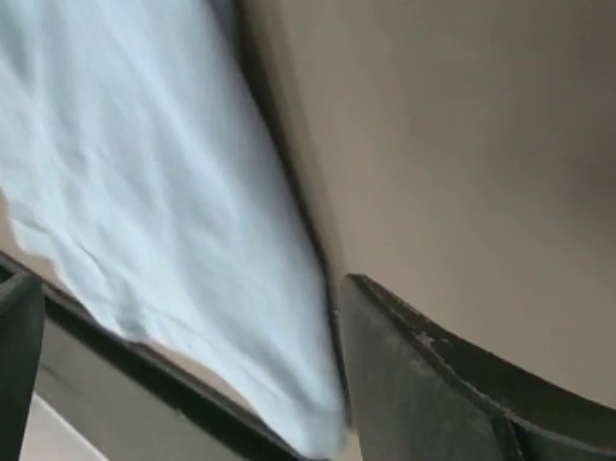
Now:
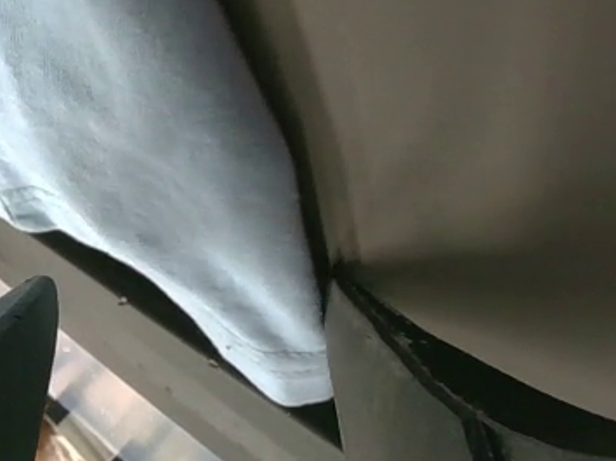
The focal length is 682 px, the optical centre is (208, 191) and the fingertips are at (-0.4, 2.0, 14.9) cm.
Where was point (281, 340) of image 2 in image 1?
[310, 399]
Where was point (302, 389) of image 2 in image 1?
[321, 442]
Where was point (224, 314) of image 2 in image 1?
[273, 381]
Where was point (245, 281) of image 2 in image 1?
[290, 353]
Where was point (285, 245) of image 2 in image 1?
[314, 326]
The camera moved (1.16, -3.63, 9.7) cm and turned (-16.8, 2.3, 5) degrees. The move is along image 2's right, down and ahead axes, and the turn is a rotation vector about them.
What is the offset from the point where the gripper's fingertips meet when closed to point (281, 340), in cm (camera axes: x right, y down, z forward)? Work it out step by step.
In image 1: (310, 399)
Lens distortion: small
With the camera's turn undone = (310, 399) rotated by (16.8, -2.3, -5) degrees = (287, 185)
Disparity in y = 185 − 340 = -155 px
Pixels from centre = 185 − 191 = -6 px
Depth = (focal length × move down − pixels from centre × move ahead) / disparity = (682 × (-3.63) − (-6) × 9.7) / (-155) = (-2475.66 − (-58.2)) / (-155) = -2417.46 / (-155) = 15.6 cm
Right of the camera = (x − centre x) × depth / focal length = (281 − 208) × 15.6 / 682 = 1.7 cm
Down from the camera = (y − centre y) × depth / focal length = (340 − 191) × 15.6 / 682 = 3.4 cm
From the fingertips = (right, down, depth) − fingertips = (1.7, 3.4, 15.6) − (-0.4, 2.0, 14.9) = (2.1, 1.4, 0.7) cm
Between the fingers? maybe
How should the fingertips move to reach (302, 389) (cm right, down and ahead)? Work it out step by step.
In image 1: (321, 442)
Lens distortion: small
With the camera's turn undone = (321, 442) rotated by (16.8, -2.3, -5) degrees = (299, 222)
Disparity in y = 222 − 389 = -167 px
Pixels from centre = 222 − 191 = 31 px
Depth = (focal length × move down − pixels from centre × move ahead) / disparity = (682 × (-3.63) − 31 × 9.7) / (-167) = (-2475.66 − 300.7) / (-167) = -2776.36 / (-167) = 16.6 cm
Right of the camera = (x − centre x) × depth / focal length = (302 − 208) × 16.6 / 682 = 2.3 cm
Down from the camera = (y − centre y) × depth / focal length = (389 − 191) × 16.6 / 682 = 4.8 cm
From the fingertips = (right, down, depth) − fingertips = (2.3, 4.8, 16.6) − (-0.4, 2.0, 14.9) = (2.7, 2.8, 1.7) cm
Between the fingers? no
